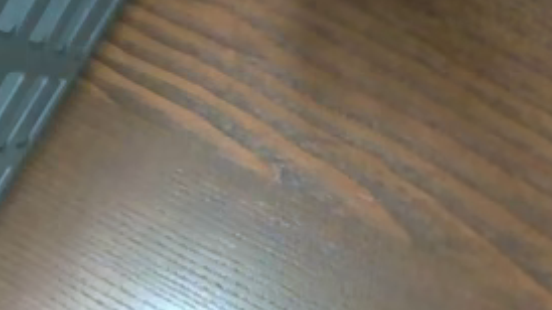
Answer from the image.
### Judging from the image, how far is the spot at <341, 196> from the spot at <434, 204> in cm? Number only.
3.8

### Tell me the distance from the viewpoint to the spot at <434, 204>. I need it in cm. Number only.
27.1

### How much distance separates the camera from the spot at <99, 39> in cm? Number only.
27.3

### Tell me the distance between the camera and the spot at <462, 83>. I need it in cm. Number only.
27.1

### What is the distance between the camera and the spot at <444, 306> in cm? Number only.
27.0

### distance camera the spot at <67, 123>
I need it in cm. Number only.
27.9

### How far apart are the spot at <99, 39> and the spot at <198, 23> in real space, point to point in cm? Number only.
4.2

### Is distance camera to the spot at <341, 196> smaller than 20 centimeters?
No.

